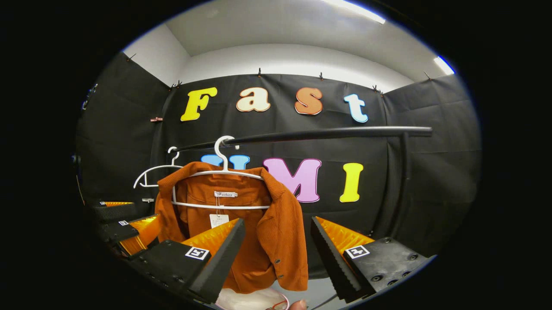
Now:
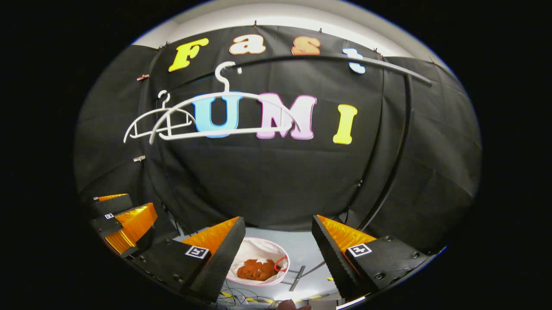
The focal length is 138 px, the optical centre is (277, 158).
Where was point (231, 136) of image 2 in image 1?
hidden
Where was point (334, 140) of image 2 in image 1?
[341, 200]
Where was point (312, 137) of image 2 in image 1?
[318, 200]
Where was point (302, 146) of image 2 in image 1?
[308, 209]
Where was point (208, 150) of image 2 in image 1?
hidden
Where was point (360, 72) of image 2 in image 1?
[364, 122]
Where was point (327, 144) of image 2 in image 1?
[334, 204]
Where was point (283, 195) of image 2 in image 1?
hidden
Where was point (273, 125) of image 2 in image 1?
hidden
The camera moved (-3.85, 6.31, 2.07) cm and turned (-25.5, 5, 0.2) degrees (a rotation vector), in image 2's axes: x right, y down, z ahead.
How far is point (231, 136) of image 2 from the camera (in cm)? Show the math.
Same point in image 1: hidden, so can't triangulate
Depth by eye ~ 77.8 cm
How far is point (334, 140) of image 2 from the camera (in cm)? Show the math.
Same point in image 1: (341, 200)
Lens distortion: too large to triangulate
Depth by eye ~ 84.6 cm
